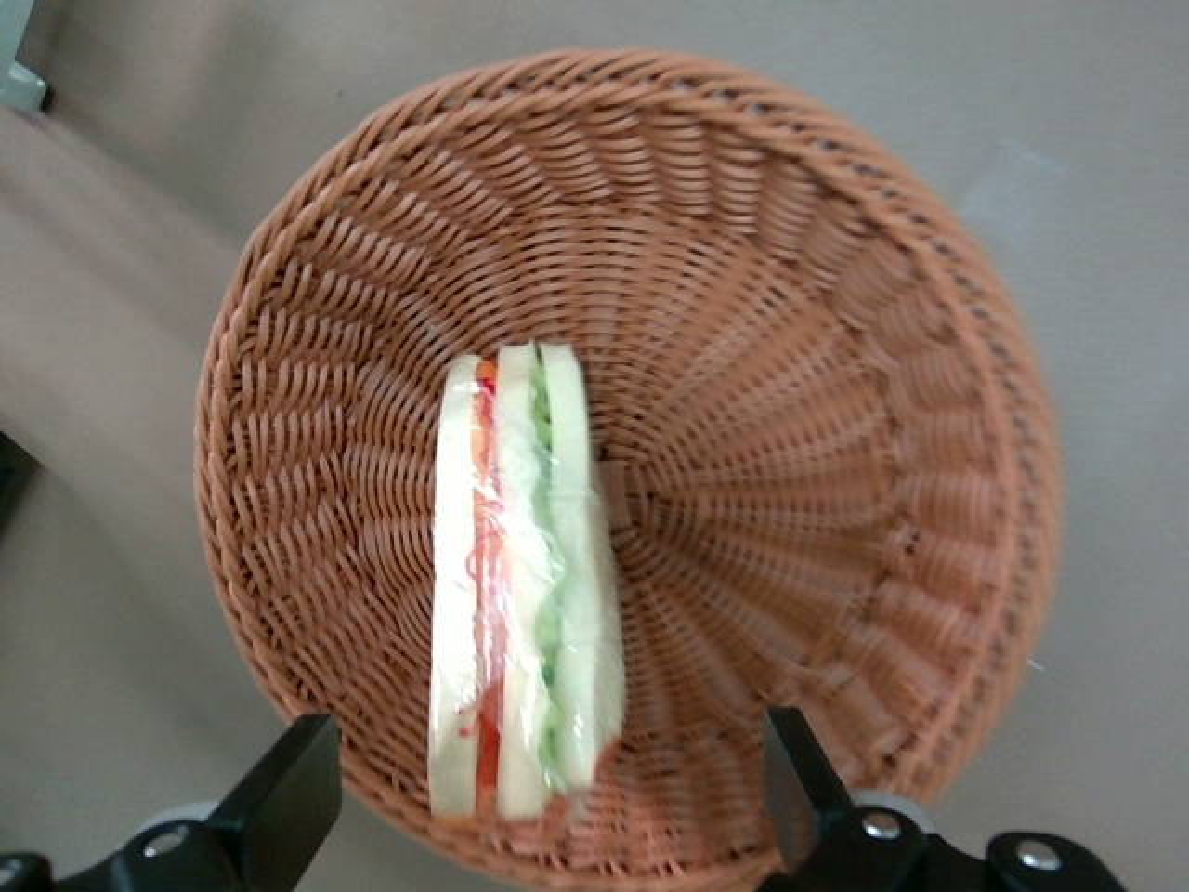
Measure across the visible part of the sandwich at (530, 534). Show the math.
Real size ~ 14.7 cm
Edge pixels: (524, 820), (535, 345)
Size in pixels = sqrt((535 - 524)**2 + (820 - 345)**2) = 475 px
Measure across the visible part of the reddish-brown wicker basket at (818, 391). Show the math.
Real size ~ 29.3 cm
Edge pixels: (195, 471), (1058, 471)
Size in pixels = 1058 - 195 = 863 px
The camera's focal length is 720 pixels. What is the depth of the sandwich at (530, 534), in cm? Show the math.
Distance from the camera = focal length * real size / size in pixels = 720 * 14.7 / 475 = 22.3 cm
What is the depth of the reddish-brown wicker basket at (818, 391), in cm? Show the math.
Distance from the camera = focal length * real size / size in pixels = 720 * 29.3 / 863 = 24.4 cm
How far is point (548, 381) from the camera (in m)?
0.237
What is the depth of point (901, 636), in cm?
25.1
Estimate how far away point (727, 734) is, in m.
0.289
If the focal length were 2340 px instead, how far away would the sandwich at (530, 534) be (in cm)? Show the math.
Distance from the camera = focal length * real size / size in pixels = 2340 * 14.7 / 475 = 72.4 cm
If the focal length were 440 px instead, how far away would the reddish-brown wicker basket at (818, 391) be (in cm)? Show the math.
Distance from the camera = focal length * real size / size in pixels = 440 * 29.3 / 863 = 14.9 cm
